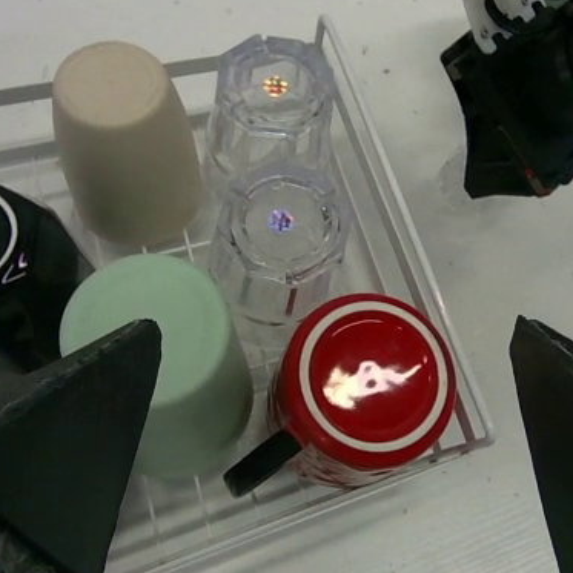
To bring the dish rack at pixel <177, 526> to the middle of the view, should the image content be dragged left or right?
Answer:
right
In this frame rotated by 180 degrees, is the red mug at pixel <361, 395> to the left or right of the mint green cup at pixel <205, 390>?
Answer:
left
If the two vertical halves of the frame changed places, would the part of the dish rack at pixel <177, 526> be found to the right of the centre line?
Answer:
yes
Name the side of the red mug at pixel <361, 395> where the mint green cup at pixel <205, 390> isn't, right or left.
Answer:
right
